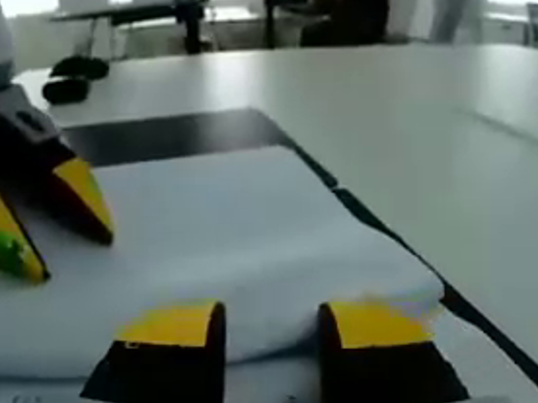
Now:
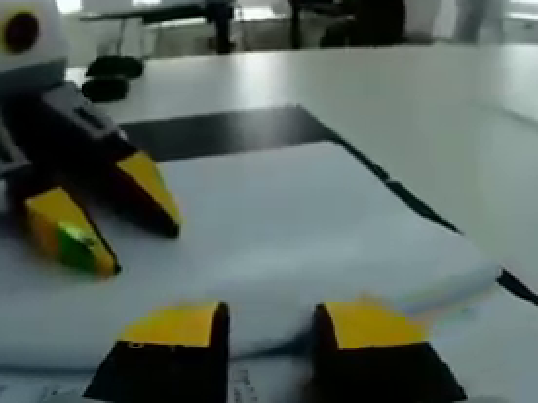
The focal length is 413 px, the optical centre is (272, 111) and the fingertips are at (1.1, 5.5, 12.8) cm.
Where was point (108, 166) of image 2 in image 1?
[45, 171]
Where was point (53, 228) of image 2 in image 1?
out of view
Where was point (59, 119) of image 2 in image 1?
[2, 123]
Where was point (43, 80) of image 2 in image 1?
out of view
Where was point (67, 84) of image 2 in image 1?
[12, 87]
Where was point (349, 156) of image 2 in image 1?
[300, 161]
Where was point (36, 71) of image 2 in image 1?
out of view
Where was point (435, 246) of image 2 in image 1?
[374, 253]
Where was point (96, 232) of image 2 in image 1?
[26, 238]
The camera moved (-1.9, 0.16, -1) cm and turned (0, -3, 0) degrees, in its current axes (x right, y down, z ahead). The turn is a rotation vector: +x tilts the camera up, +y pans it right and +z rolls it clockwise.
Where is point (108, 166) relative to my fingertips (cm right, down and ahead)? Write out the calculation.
Same point in image 1: (45, 171)
Lens distortion: too large to triangulate
Depth ≈ 20.8 cm
Right of the camera ≈ -8.8 cm
Down from the camera ≈ 3.0 cm
From the fingertips = (right, down, depth) - fingertips = (-8.8, 3.0, 20.8) - (1.1, 5.5, 12.8) = (-9.9, -2.5, 8.0) cm
Between the fingers? no
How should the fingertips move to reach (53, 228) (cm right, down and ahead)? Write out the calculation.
Same point in image 1: out of view, so can't triangulate
Depth ≈ 15.9 cm
Right of the camera ≈ -9.7 cm
Down from the camera ≈ 5.2 cm
From the fingertips = (right, down, depth) - fingertips = (-9.7, 5.2, 15.9) - (1.1, 5.5, 12.8) = (-10.8, -0.3, 3.1) cm
Between the fingers? no
